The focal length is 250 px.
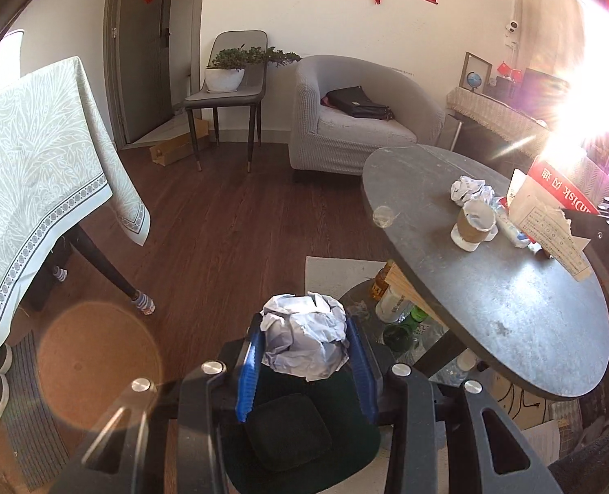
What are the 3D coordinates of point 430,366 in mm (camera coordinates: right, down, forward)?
(140, 131, 229)

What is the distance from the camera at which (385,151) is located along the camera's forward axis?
353mm

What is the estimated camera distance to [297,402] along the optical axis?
20.33 inches

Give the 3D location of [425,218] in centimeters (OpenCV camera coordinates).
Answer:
(12.1, -2.9, 22.9)

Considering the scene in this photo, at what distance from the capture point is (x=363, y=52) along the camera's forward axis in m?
1.199

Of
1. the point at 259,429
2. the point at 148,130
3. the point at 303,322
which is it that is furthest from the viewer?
the point at 148,130

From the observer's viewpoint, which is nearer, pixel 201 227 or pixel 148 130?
pixel 201 227

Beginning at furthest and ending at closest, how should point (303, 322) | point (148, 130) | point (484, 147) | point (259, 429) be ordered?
1. point (148, 130)
2. point (484, 147)
3. point (259, 429)
4. point (303, 322)

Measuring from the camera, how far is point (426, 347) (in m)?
0.371

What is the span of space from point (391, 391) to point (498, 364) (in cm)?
12.4

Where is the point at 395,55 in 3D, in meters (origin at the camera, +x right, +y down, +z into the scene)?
(0.581, -1.247, 1.191)

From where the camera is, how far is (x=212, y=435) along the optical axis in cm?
4.6

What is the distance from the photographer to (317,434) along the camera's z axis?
1.504 feet

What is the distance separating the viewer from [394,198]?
9.81 inches

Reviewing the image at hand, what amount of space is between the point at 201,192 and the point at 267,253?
0.552 meters

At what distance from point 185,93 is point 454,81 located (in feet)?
8.404

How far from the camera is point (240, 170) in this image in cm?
133.0

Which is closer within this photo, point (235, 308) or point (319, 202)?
point (235, 308)

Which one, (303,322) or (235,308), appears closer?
(303,322)

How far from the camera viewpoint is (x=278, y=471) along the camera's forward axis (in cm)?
38.1

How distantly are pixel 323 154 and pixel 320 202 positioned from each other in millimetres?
228

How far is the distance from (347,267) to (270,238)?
0.310 meters

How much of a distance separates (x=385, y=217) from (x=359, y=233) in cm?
81.4
